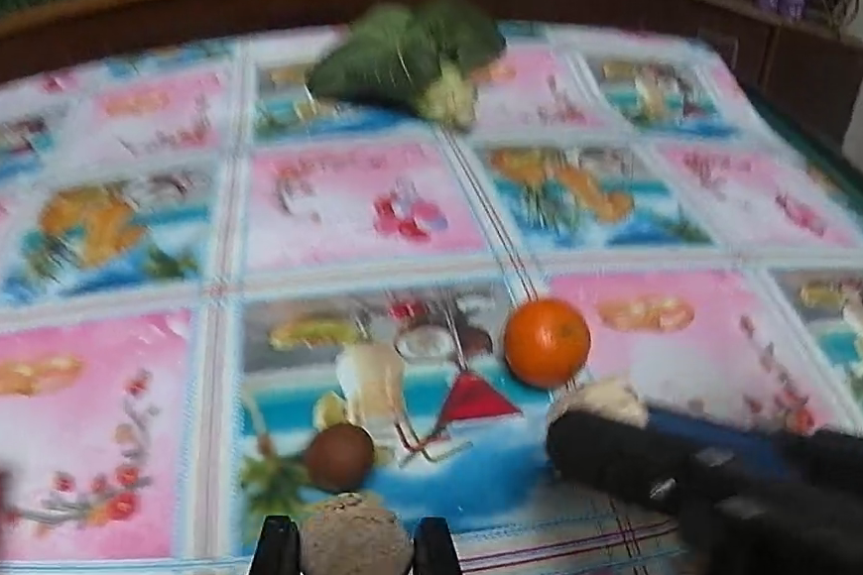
**Question:** What would you say the width of the brown round fruit at [337, 459] is? Answer in millimeters. Reply in plain English.
**Answer:** That'd be about 21 mm.

